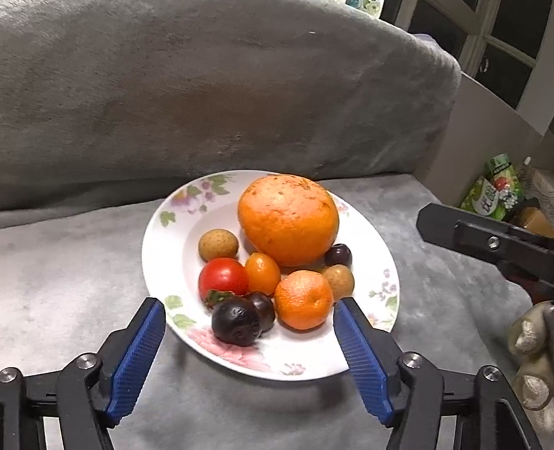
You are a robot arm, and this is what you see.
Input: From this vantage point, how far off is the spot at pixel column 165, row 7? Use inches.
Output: Roughly 5.5 inches
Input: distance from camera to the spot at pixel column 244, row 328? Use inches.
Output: Roughly 5.7 inches
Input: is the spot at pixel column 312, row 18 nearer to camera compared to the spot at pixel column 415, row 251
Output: Yes
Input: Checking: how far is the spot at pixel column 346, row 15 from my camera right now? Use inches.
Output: Roughly 8.2 inches
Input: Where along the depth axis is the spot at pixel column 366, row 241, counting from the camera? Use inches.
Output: Roughly 9.3 inches
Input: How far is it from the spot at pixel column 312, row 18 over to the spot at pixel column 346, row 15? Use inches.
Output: Roughly 1.6 inches
